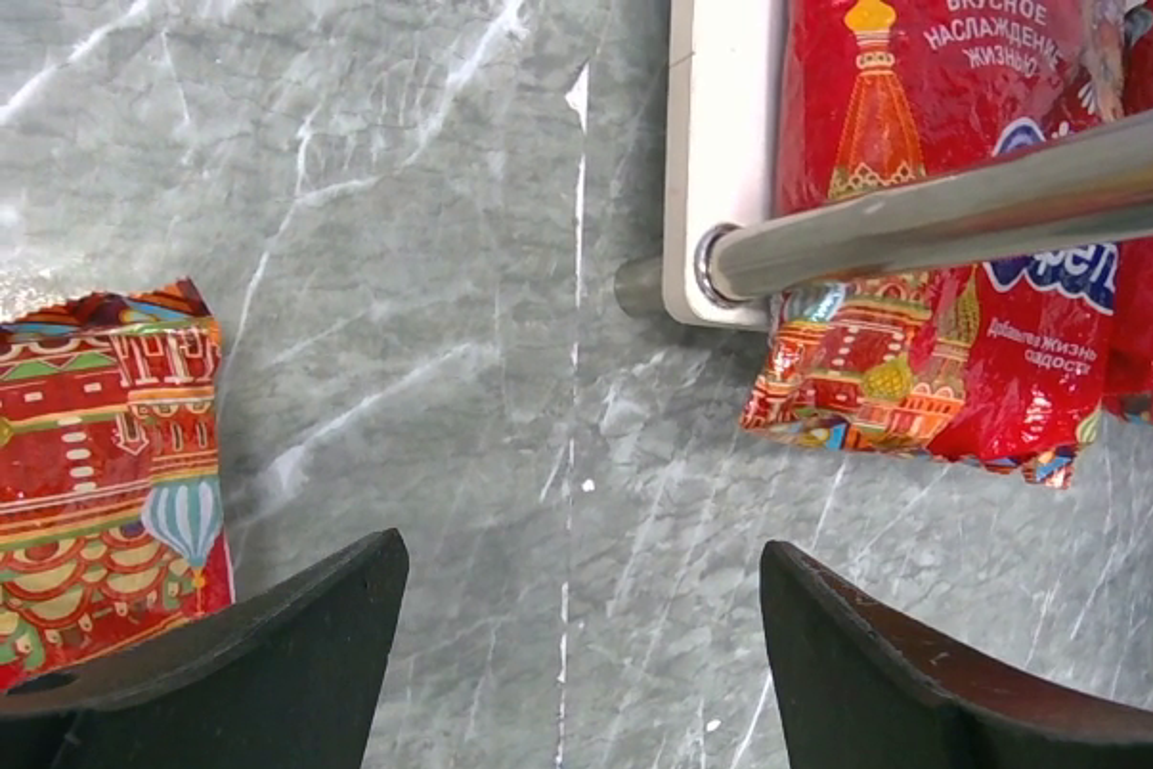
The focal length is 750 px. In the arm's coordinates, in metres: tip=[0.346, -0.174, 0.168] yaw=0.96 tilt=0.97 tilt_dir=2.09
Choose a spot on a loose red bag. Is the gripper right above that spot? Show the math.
Loose red bag: pixel (106, 479)
Going straight down, the gripper lands at: (381, 494)
Offset right in the picture ≈ -0.084 m
Offset up in the picture ≈ 0.011 m
Picture right, in the arm's axes = (cos(yaw), sin(yaw)) = (cos(0.96), sin(0.96)) = (0.574, 0.819)
Picture up, in the arm's axes = (-sin(yaw), cos(yaw)) = (-0.819, 0.574)
Move = offset right × picture right + offset up × picture up = -0.084 × (0.574, 0.819) + 0.011 × (-0.819, 0.574) = (-0.057, -0.062) m
New position = tip + move = (0.346, -0.174) + (-0.057, -0.062) = (0.289, -0.236) m
Distance to move = √((-0.057)² + (-0.062)²) = 0.084 m
Lined up (within 0.02 m)? 0.084 ≥ 0.02, so no
